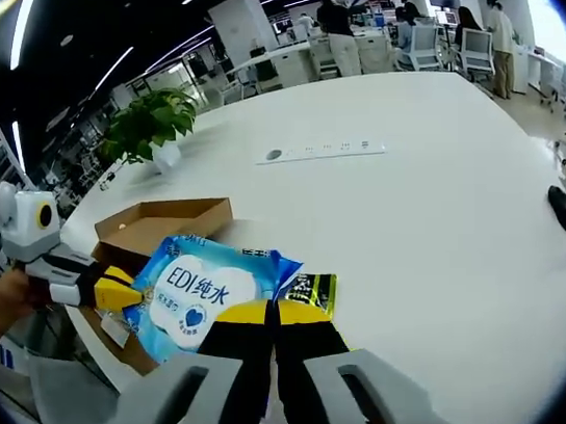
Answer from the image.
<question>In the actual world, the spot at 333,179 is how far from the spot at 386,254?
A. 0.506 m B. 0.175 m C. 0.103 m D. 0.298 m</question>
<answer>B</answer>
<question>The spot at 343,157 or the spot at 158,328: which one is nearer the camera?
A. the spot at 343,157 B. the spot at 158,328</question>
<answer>B</answer>
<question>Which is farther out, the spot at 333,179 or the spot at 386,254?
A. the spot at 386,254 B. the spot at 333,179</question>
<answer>B</answer>
